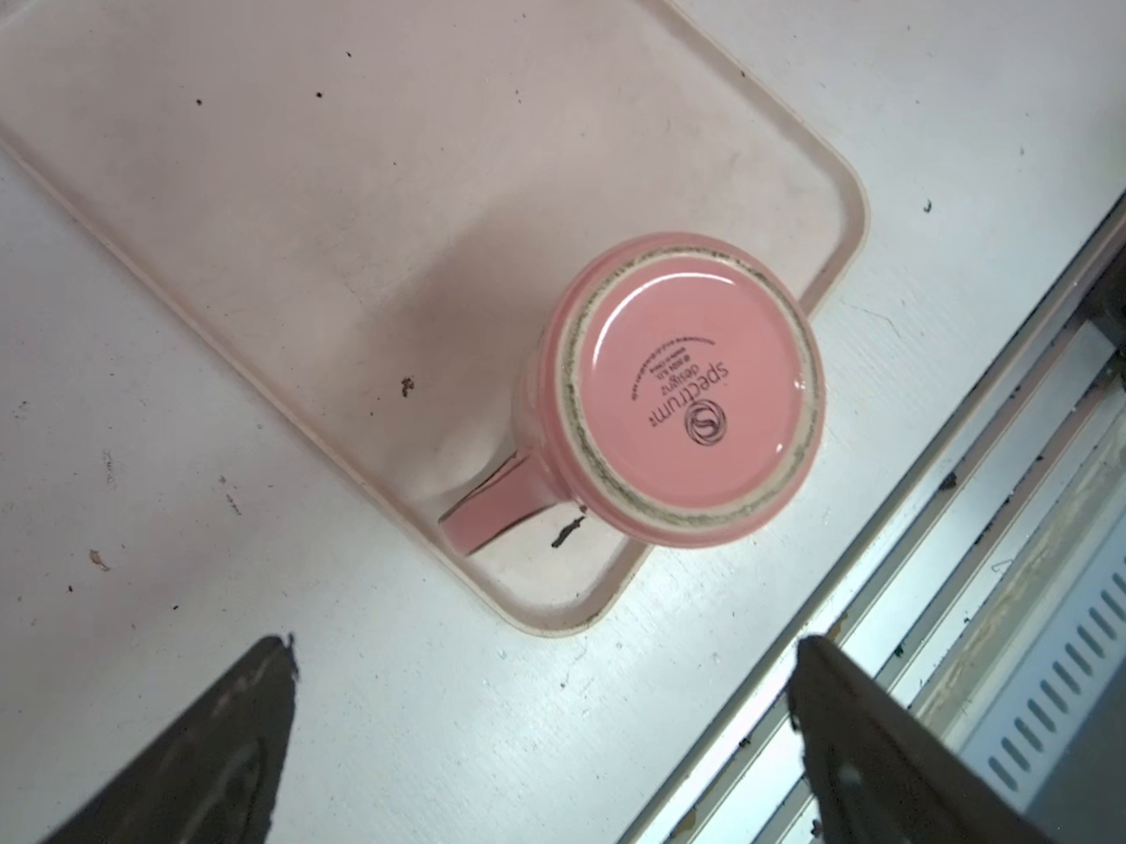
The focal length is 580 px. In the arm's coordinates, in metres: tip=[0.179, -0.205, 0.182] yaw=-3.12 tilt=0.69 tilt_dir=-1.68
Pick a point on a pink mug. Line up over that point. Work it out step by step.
Pink mug: at (667, 394)
Where the gripper would land: (493, 551)
Offset right in the image ≈ 0.044 m
Offset up in the image ≈ 0.051 m
Image right, in the arm's axes = (cos(yaw), sin(yaw)) = (cos(-3.12), sin(-3.12)) = (-1.000, -0.022)
Image up, in the arm's axes = (-sin(yaw), cos(yaw)) = (0.022, -1.000)
Move = offset right · image right + offset up · image up = 0.044 · (-1.000, -0.022) + 0.051 · (0.022, -1.000) = (-0.043, -0.052) m
Target = tip + move = (0.179, -0.205) + (-0.043, -0.052) = (0.136, -0.257) m
Length of the move = √((-0.043)² + (-0.052)²) = 0.067 m
Lined up before moving (within 0.02 m)? 0.067 ≥ 0.02, so no
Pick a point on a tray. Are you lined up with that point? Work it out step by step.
Tray: at (331, 73)
Where the gripper would land: (493, 551)
Offset right in the image ≈ -0.082 m
Offset up in the image ≈ 0.213 m
Image right, in the arm's axes = (cos(yaw), sin(yaw)) = (cos(-3.12), sin(-3.12)) = (-1.000, -0.022)
Image up, in the arm's axes = (-sin(yaw), cos(yaw)) = (0.022, -1.000)
Move = offset right · image right + offset up · image up = -0.082 · (-1.000, -0.022) + 0.213 · (0.022, -1.000) = (0.087, -0.211) m
Target = tip + move = (0.179, -0.205) + (0.087, -0.211) = (0.266, -0.416) m
Length of the move = √(0.087² + (-0.211)²) = 0.228 m
Lined up (within 0.02 m)? 0.228 ≥ 0.02, so no
